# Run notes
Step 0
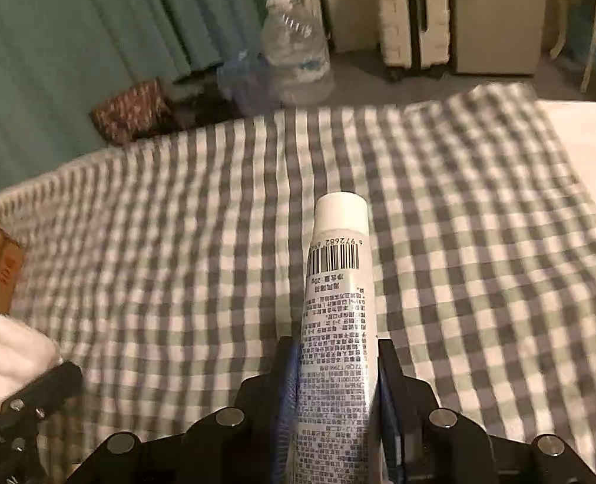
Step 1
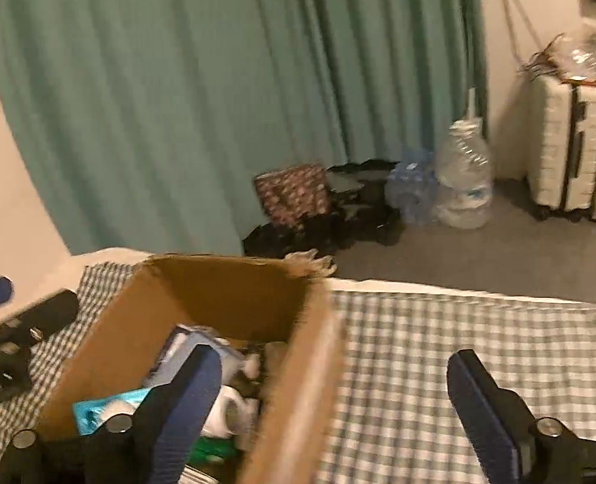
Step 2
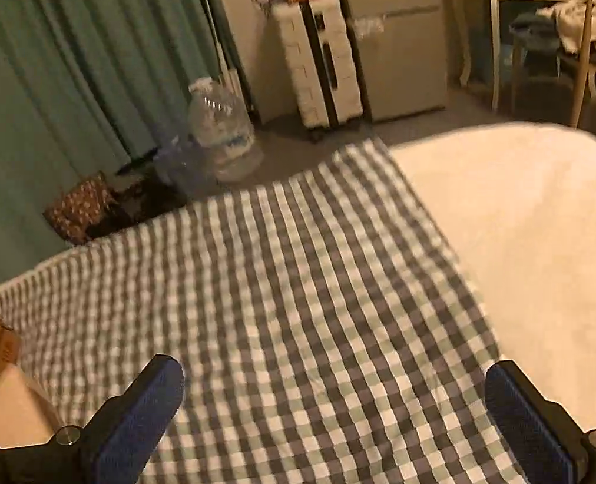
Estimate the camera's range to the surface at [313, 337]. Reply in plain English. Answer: 26.0 centimeters or so.
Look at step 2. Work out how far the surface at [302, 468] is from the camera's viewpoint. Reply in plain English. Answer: Depth: 20.2 centimeters.
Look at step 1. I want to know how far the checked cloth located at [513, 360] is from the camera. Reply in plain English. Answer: That's 31.7 centimeters.
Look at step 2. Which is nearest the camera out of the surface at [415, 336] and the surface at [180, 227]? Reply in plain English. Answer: The surface at [415, 336] is closest.
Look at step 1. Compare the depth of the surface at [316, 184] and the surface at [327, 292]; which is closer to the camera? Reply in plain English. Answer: The surface at [327, 292] is nearer the lens.
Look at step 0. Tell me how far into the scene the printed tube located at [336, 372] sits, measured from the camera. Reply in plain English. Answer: Its depth is about 10.1 centimeters.
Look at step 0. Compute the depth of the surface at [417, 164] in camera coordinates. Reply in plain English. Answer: 23.1 centimeters from the camera.
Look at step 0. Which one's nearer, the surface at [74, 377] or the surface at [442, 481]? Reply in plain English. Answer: The nearer one is the surface at [442, 481].
